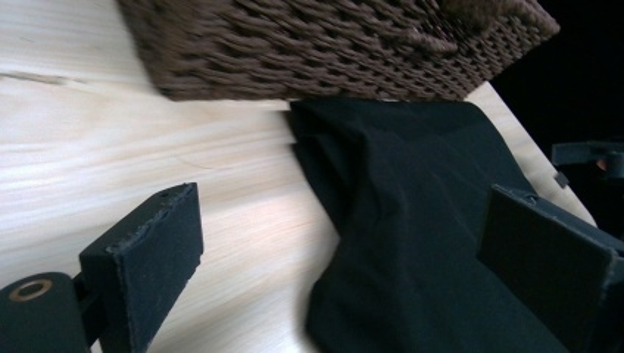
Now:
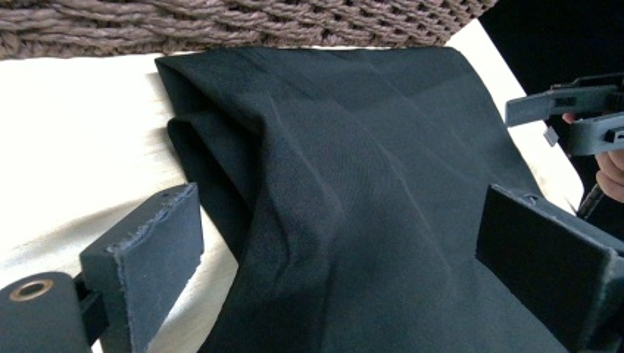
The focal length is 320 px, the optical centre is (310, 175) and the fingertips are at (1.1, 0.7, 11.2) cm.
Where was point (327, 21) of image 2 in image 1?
[381, 81]
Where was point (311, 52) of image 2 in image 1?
[373, 101]
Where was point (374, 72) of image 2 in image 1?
[414, 117]
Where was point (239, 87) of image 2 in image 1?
[345, 117]
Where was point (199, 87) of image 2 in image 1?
[320, 117]
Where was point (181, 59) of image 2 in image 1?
[306, 102]
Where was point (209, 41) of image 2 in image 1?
[312, 93]
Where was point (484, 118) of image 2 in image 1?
[498, 154]
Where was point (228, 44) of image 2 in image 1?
[321, 95]
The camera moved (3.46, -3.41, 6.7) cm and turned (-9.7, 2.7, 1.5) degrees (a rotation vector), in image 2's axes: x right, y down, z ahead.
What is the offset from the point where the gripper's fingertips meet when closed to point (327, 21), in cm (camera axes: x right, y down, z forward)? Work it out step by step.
Same point in image 1: (381, 81)
Lens distortion: small
With the camera's turn undone = (381, 81) rotated by (9.7, -2.7, -1.5) degrees = (366, 18)
Disparity in x = 366 - 327 = 39 px
Pixels from centre = 366 - 310 = 56 px
Depth = (focal length * move right - pixels from centre * move ahead) / disparity = (320 * 3.46 - 56 * 6.7) / 39 = (1107.2 - 375.2) / 39 = 732 / 39 = 18.8 cm
Right of the camera: about 1.0 cm
Down from the camera: about -9.2 cm
From the fingertips = (right, down, depth) - fingertips = (1.0, -9.2, 18.8) - (1.1, 0.7, 11.2) = (-0.1, -9.9, 7.6) cm
Between the fingers? no
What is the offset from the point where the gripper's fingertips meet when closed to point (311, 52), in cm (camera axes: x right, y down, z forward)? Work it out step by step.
Same point in image 1: (373, 101)
Lens distortion: small
With the camera's turn undone = (373, 101) rotated by (9.7, -2.7, -1.5) degrees = (358, 40)
Disparity in x = 358 - 311 = 47 px
Pixels from centre = 358 - 310 = 48 px
Depth = (focal length * move right - pixels from centre * move ahead) / disparity = (320 * 3.46 - 48 * 6.7) / 47 = (1107.2 - 321.6) / 47 = 785.6 / 47 = 16.7 cm
Right of the camera = (x - centre x) * depth / focal length = (311 - 310) * 16.7 / 320 = 0.1 cm
Down from the camera = (y - centre y) * depth / focal length = (52 - 175) * 16.7 / 320 = -6.4 cm
From the fingertips = (right, down, depth) - fingertips = (0.1, -6.4, 16.7) - (1.1, 0.7, 11.2) = (-1.0, -7.1, 5.5) cm
Between the fingers? no
